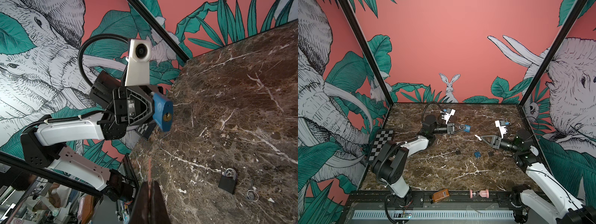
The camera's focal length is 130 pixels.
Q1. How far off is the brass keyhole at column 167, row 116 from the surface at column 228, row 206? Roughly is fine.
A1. 0.26 m

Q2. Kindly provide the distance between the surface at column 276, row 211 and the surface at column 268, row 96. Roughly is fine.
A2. 0.24 m

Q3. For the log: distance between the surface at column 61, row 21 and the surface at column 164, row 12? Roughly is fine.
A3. 0.53 m

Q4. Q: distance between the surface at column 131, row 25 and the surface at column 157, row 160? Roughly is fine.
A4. 0.72 m

